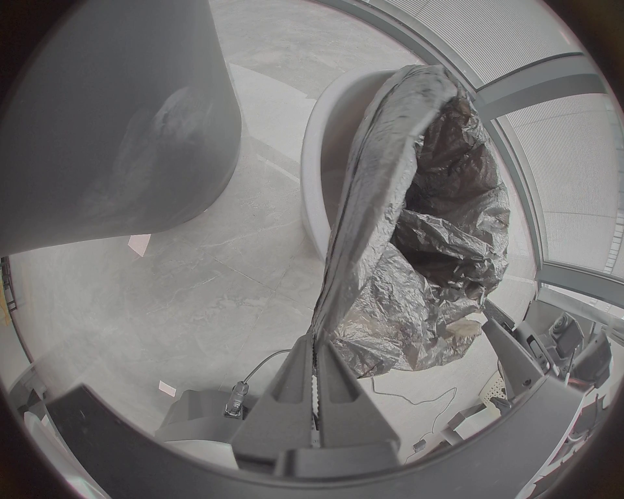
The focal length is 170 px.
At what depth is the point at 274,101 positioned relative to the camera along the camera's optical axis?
278mm

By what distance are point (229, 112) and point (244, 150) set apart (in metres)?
0.120

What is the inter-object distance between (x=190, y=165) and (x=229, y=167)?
4.62 inches

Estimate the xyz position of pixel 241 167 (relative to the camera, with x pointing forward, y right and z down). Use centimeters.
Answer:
(28.8, -13.6, -16.0)

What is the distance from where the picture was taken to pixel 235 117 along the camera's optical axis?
20.0 cm

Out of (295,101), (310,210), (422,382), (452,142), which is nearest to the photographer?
(310,210)

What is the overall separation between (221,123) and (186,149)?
68 millimetres

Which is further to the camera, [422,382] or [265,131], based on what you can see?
[422,382]

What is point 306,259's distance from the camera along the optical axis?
0.334 metres

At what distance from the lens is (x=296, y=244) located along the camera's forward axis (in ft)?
1.072

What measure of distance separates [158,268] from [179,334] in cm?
15.9

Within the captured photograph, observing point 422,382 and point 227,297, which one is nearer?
point 227,297

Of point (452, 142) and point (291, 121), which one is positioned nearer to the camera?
point (452, 142)

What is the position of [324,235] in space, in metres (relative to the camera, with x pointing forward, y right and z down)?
(0.092, 0.007, -0.008)

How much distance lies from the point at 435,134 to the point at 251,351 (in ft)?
1.648

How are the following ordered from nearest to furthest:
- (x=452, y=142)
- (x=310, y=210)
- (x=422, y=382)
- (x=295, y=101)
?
1. (x=310, y=210)
2. (x=452, y=142)
3. (x=295, y=101)
4. (x=422, y=382)

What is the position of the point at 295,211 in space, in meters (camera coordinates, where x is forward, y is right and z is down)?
(0.319, -0.032, -0.076)

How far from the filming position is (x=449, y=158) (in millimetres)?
152

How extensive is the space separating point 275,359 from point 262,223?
0.310 m

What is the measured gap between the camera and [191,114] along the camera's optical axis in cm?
10.0

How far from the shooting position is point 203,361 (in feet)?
1.047

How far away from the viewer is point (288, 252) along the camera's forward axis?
32.6 cm

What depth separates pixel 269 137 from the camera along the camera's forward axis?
0.948 ft
